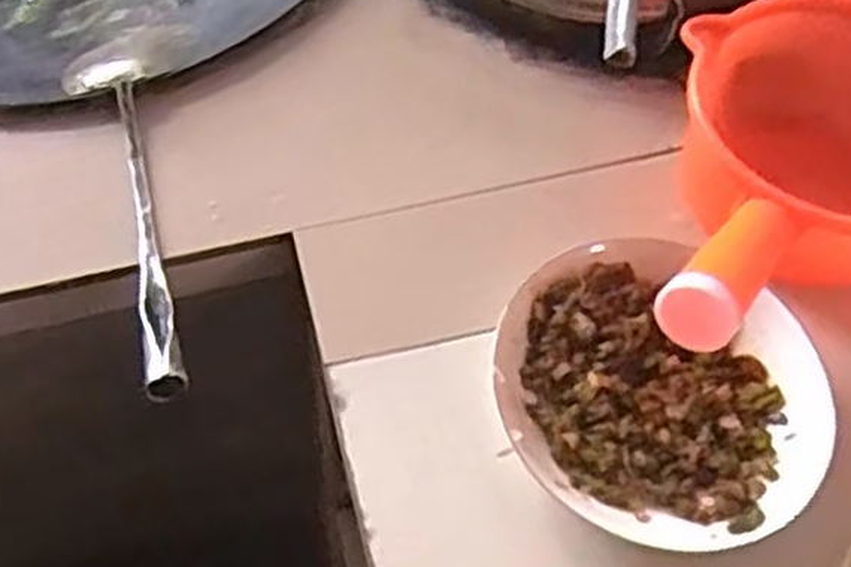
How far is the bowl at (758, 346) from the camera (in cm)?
55.3
